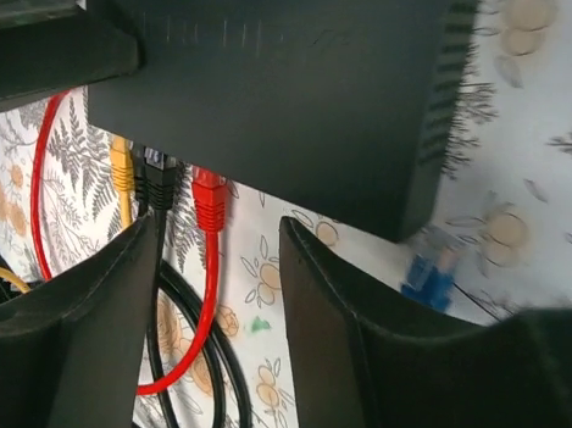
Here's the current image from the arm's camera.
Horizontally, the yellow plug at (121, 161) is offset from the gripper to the left.
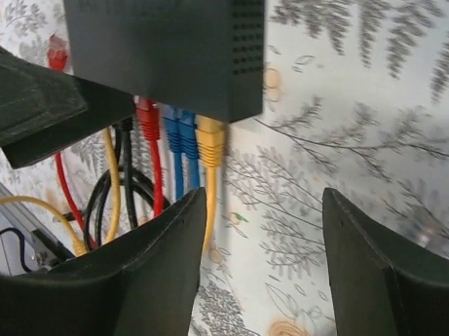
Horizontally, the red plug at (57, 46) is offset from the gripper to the left.
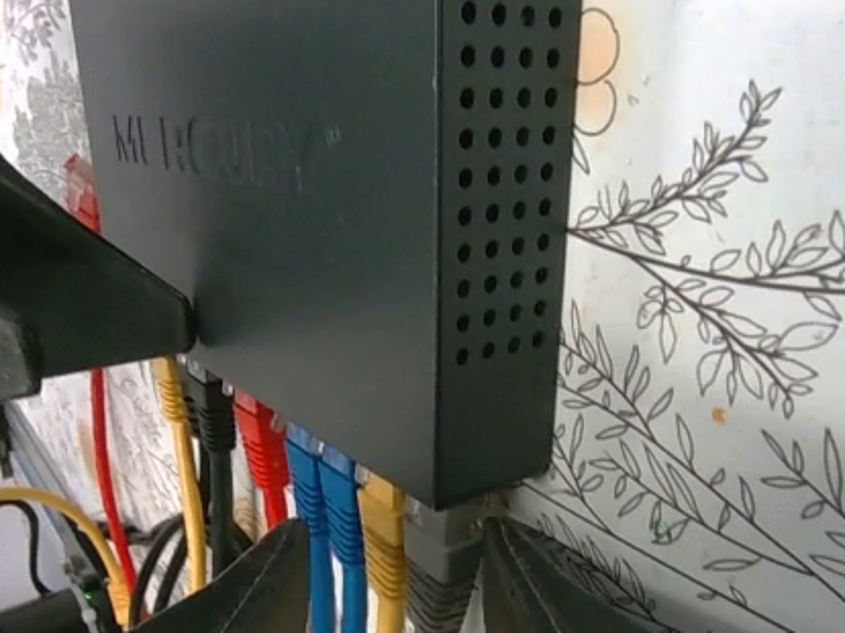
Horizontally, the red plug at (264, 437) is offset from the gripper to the left.
